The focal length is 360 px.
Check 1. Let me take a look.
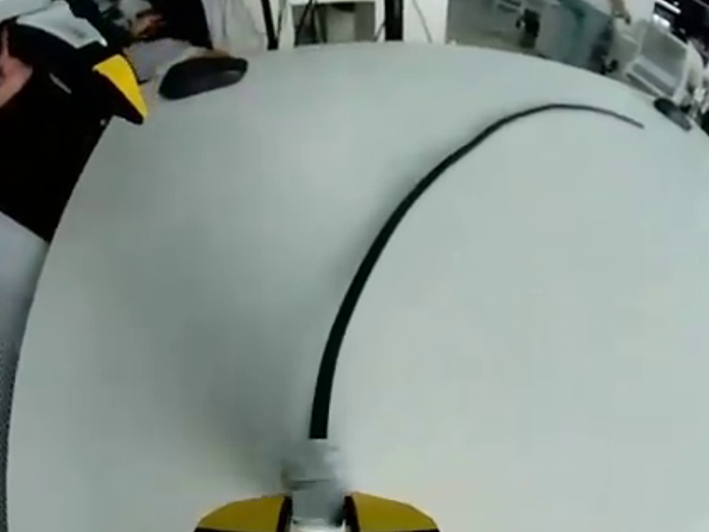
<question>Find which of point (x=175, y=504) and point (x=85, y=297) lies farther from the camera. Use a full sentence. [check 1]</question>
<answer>Measured from the camera, the farther of point (x=175, y=504) and point (x=85, y=297) is point (x=85, y=297).</answer>
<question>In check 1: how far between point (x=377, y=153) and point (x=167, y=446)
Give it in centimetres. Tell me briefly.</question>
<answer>The distance from point (x=377, y=153) to point (x=167, y=446) is 21.8cm.</answer>
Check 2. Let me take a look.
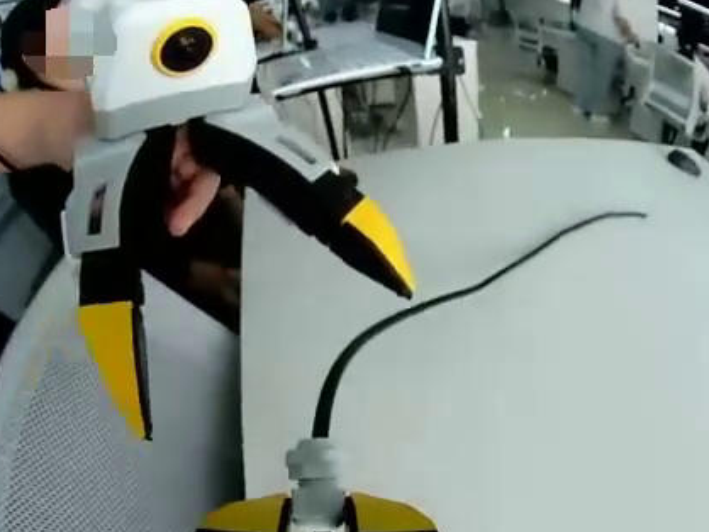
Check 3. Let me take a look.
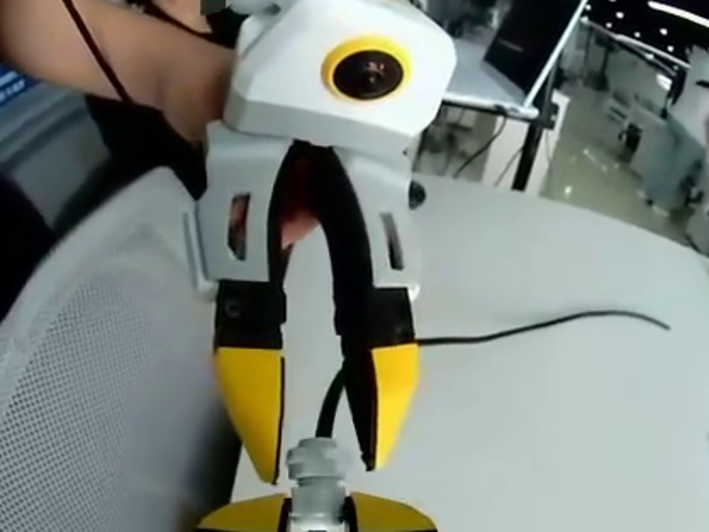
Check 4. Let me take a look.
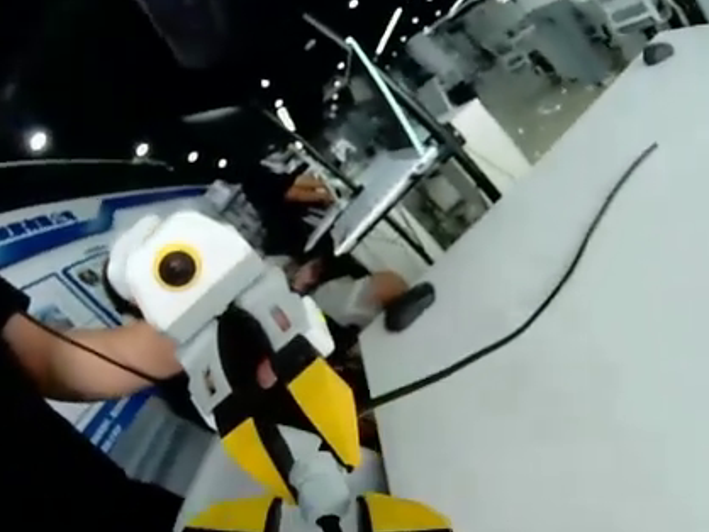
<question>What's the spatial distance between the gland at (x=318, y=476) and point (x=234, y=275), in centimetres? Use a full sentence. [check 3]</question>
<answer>The 3D distance between the gland at (x=318, y=476) and point (x=234, y=275) comes to 7.2cm.</answer>
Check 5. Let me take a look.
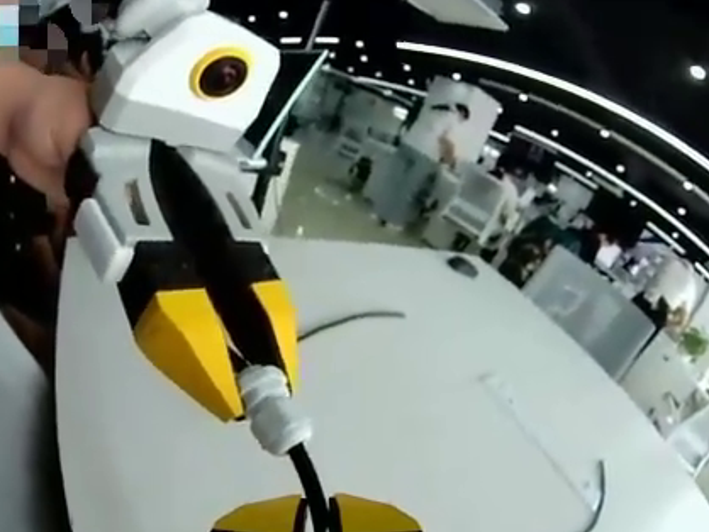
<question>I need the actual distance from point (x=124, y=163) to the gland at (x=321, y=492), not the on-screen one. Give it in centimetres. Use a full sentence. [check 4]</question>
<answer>The estimated distance from the gland at (x=321, y=492) to point (x=124, y=163) is 361.7cm.</answer>
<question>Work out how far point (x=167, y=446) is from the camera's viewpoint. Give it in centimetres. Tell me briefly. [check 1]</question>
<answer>Point (x=167, y=446) is at a depth of 11.7cm.</answer>
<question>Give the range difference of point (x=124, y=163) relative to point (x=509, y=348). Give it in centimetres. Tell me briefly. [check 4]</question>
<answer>The depth offset of point (x=124, y=163) relative to point (x=509, y=348) is 247.2cm.</answer>
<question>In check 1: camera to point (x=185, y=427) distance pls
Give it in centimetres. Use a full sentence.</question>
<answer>Relative to the camera, point (x=185, y=427) sits at a depth of 12.3cm.</answer>
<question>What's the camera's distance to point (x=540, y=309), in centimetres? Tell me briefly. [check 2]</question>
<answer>Point (x=540, y=309) appears at a camera distance of 31.6cm.</answer>
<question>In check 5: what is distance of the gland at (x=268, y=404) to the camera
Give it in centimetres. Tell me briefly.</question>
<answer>The depth of the gland at (x=268, y=404) is 11.1cm.</answer>
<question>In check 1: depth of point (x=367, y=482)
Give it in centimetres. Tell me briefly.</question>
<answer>From the lens, point (x=367, y=482) is about 11.4cm away.</answer>
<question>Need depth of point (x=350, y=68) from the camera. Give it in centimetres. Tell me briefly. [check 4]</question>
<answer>The depth of point (x=350, y=68) is 66.6cm.</answer>
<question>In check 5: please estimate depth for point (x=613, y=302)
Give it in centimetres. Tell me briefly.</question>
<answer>In camera coordinates, point (x=613, y=302) has a depth of 91.8cm.</answer>
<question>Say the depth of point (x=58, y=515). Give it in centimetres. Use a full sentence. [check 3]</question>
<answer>From where the picture was taken, point (x=58, y=515) is about 12.3cm away.</answer>
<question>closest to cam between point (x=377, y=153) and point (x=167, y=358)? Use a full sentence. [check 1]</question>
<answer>Between point (x=377, y=153) and point (x=167, y=358), the lens is nearest to point (x=167, y=358).</answer>
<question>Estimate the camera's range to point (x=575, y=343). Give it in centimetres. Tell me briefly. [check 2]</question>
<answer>The scene depth at point (x=575, y=343) is 28.3cm.</answer>
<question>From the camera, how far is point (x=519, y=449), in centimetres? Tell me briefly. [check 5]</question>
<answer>Point (x=519, y=449) sits 42.5cm from the camera.</answer>
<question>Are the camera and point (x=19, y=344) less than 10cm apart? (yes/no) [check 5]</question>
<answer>no</answer>
